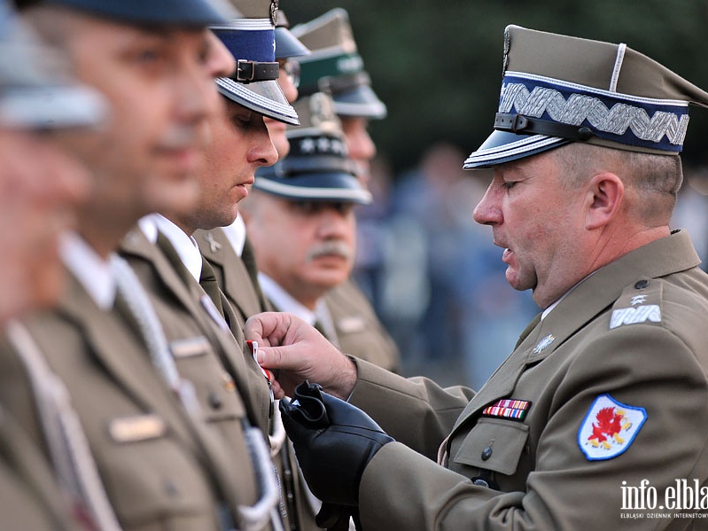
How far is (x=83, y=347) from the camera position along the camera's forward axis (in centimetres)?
390

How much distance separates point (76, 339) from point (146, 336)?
1.23ft

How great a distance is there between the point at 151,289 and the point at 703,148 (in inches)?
1290

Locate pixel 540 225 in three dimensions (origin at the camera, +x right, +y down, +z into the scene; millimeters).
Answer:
(609, -131, 7107)

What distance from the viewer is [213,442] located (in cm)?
426

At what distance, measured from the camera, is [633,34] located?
30766 mm

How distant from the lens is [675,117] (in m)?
7.09

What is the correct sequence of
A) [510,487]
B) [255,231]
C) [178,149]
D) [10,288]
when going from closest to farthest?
[10,288]
[178,149]
[510,487]
[255,231]

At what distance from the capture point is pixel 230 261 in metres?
8.26

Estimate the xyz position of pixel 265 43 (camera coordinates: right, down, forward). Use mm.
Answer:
(-288, -719, 7052)

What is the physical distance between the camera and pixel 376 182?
31202mm

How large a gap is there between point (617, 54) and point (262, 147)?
3.88ft

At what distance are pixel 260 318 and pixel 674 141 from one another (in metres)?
1.51

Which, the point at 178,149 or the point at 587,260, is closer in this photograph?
the point at 178,149

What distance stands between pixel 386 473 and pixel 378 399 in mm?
1305

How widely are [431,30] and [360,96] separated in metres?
19.5

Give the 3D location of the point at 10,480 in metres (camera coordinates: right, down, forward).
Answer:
(-0.53, 0.33, 3.32)

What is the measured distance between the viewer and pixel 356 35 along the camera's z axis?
34.9 meters

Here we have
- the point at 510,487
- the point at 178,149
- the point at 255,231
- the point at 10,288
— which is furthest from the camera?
the point at 255,231

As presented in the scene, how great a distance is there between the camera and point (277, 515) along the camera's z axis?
5.20m

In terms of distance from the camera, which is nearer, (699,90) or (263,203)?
(699,90)

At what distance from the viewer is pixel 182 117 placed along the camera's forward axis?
3.88 meters
